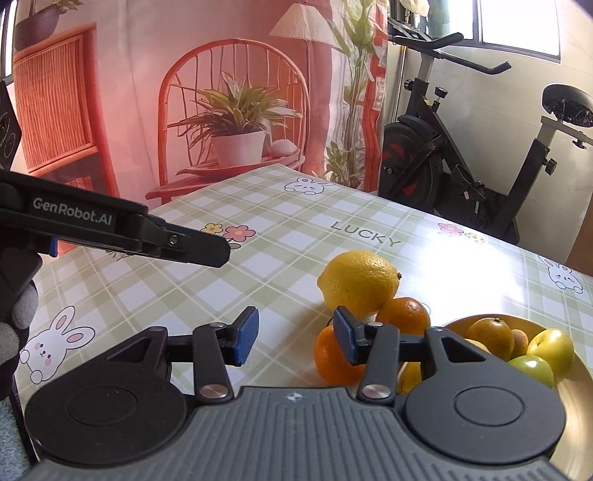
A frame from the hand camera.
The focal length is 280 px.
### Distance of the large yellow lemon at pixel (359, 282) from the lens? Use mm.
191 mm

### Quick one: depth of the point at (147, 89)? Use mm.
452 mm

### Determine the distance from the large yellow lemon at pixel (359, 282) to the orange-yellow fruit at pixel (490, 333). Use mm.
103 mm

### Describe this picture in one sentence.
A black gripper is held over a table with a green and white checked cover, near a yellow lemon, some orange fruit and a plate of more fruit, with an exercise bike and a backdrop of a red chair and potted plant behind.

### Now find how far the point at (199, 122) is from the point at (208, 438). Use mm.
629 mm

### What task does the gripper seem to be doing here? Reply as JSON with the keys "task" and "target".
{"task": "reaching to pick up or sort items", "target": "fruit"}

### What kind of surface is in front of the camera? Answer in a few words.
A table with a checked, bunny-patterned cloth

